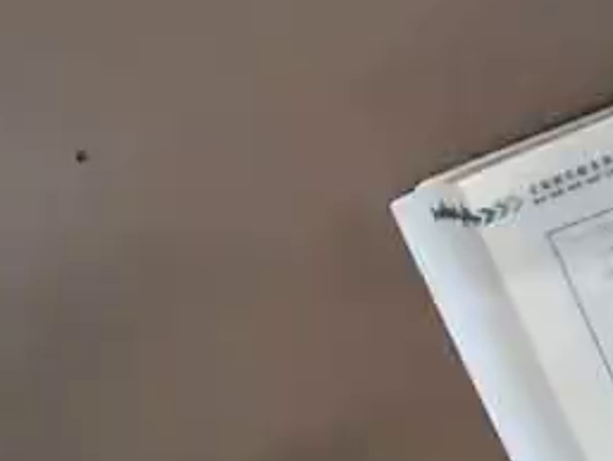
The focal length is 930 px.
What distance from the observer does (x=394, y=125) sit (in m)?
0.284

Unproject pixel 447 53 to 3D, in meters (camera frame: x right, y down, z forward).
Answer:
(0.043, -0.054, 0.278)

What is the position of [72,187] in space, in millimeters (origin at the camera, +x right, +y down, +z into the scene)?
(-70, -13, 294)

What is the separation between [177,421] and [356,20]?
0.458 ft

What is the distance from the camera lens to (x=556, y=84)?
278 millimetres

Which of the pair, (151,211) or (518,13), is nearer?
(518,13)

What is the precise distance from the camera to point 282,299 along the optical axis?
29.7cm

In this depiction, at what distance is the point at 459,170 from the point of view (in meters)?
0.271

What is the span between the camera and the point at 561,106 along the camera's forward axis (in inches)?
10.98

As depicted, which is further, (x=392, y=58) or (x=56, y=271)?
(x=56, y=271)

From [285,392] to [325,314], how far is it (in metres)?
0.030

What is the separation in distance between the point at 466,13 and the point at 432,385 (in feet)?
0.389

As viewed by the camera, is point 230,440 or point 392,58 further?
point 230,440

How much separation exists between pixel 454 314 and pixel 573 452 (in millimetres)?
57

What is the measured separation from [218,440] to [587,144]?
0.152m

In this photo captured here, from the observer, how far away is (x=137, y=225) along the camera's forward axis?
29.5 centimetres

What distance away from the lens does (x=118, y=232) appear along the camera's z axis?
296 millimetres

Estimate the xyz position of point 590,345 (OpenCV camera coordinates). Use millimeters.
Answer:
(84, 34, 265)

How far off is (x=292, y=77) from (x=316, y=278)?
0.205 feet

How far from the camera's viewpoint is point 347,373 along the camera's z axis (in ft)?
0.986

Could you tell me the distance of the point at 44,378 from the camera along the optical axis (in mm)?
308
